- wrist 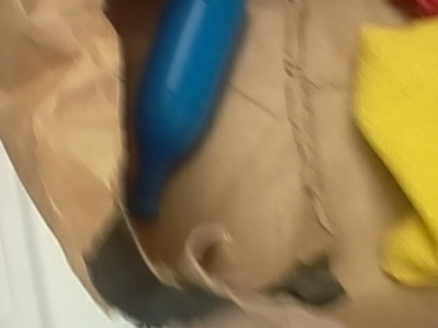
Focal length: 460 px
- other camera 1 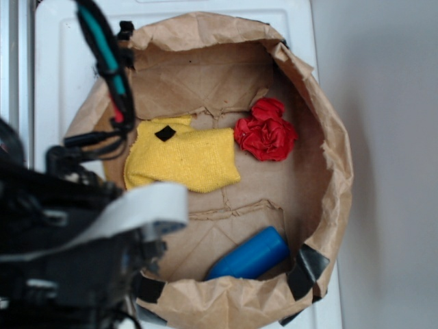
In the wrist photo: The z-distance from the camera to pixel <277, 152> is 9.3 inches.
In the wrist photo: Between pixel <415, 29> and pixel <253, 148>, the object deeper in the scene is pixel <253, 148>.
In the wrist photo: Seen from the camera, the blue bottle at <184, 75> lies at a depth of 8.6 inches.
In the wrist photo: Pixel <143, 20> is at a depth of 9.9 inches.
